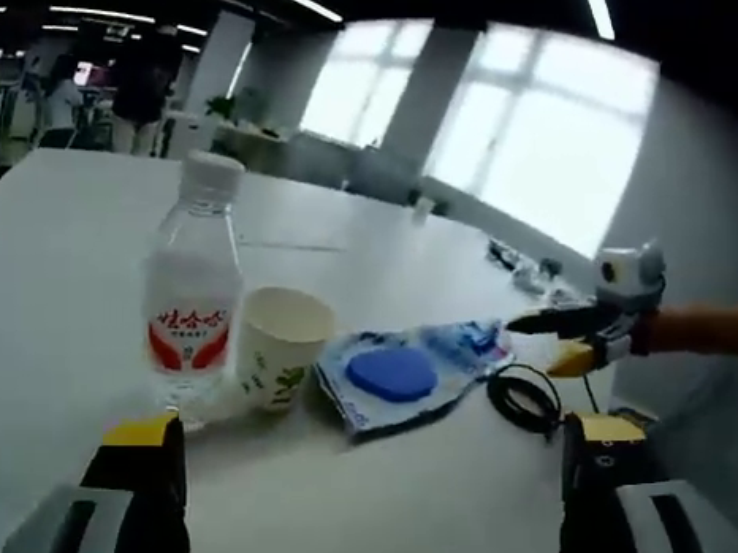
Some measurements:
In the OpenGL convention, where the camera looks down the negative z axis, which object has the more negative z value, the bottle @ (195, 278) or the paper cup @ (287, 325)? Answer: The paper cup.
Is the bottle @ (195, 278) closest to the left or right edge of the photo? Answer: Left.
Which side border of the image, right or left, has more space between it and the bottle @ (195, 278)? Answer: Right.
